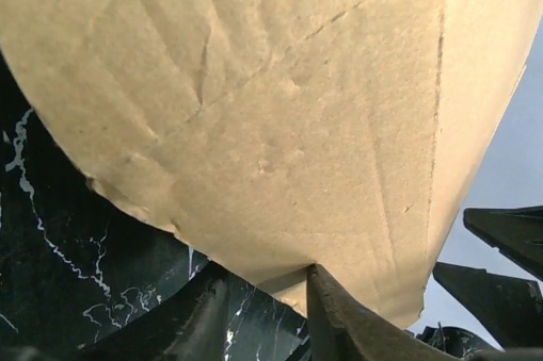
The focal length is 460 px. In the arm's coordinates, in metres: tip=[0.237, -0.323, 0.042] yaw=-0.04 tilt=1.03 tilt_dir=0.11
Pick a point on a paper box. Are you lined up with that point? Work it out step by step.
Paper box: at (277, 84)
Going straight down, the gripper lands at: (265, 271)
Error right in the picture ~ -0.019 m (as if seen from straight overhead; perspective puts the point's pixel right of the landing spot)
Error up in the picture ~ 0.078 m
Picture right, in the arm's axes = (cos(yaw), sin(yaw)) = (cos(-0.04), sin(-0.04)) = (0.999, -0.040)
Picture up, in the arm's axes = (-sin(yaw), cos(yaw)) = (0.040, 0.999)
Move = error right * picture right + error up * picture up = -0.019 * (0.999, -0.040) + 0.078 * (0.040, 0.999) = (-0.016, 0.079) m
Target = tip + move = (0.237, -0.323) + (-0.016, 0.079) = (0.221, -0.244) m
Length of the move = sqrt((-0.016)**2 + 0.079**2) = 0.081 m
Lined up (within 0.02 m)? 0.081 >= 0.02, so no
